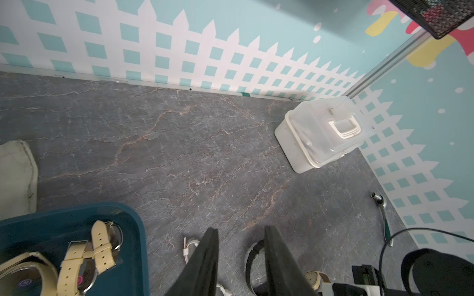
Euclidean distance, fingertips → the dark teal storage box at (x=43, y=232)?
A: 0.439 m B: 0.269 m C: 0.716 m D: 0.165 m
B
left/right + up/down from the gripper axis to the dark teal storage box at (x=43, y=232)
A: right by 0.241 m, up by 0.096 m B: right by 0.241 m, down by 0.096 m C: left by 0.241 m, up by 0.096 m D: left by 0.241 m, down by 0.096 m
D
